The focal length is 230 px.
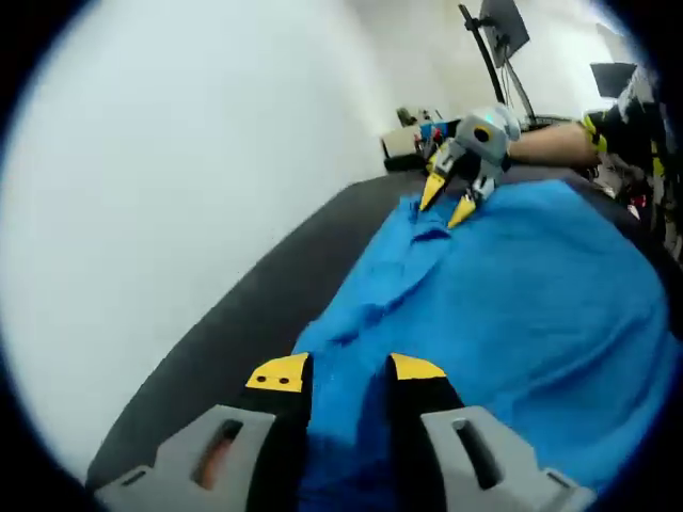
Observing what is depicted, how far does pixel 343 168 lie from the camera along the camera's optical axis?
70.7 cm

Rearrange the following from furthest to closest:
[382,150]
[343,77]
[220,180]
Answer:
[382,150] > [343,77] > [220,180]

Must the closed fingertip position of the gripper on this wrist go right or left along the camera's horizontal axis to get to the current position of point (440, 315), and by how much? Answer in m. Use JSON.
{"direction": "right", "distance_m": 0.073}

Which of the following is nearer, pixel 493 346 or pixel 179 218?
pixel 493 346

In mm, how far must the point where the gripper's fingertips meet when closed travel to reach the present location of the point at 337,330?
49

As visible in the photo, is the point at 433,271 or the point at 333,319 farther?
the point at 433,271

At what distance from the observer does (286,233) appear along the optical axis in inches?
18.39

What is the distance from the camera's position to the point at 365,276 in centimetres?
21.8

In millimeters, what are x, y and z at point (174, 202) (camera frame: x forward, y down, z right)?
(250, -78, -247)

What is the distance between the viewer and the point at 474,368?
105mm

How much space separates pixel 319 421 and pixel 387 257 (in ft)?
0.567

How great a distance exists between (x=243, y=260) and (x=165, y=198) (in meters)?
0.175

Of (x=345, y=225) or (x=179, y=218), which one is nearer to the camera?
(x=179, y=218)

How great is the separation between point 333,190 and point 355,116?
0.463 meters

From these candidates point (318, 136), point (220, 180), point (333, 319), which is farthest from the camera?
point (318, 136)

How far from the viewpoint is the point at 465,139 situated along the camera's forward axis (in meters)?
0.251

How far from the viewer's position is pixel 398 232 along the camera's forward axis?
27.2 cm

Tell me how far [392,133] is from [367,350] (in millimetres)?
1237

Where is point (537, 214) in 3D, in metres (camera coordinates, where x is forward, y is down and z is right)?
(0.202, -0.052, 0.238)

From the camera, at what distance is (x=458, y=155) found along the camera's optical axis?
0.275 m

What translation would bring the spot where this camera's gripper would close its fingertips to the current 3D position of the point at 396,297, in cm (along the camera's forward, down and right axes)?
(6.2, -1.6, 4.5)

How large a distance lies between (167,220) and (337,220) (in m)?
0.309

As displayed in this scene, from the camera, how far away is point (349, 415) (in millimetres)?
111

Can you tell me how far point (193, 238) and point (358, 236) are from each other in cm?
25.3

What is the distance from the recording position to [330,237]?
14.77 inches

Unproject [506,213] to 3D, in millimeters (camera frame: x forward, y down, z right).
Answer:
(236, -55, 208)

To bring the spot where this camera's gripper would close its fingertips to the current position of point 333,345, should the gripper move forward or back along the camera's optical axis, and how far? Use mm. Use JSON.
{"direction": "forward", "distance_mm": 43}
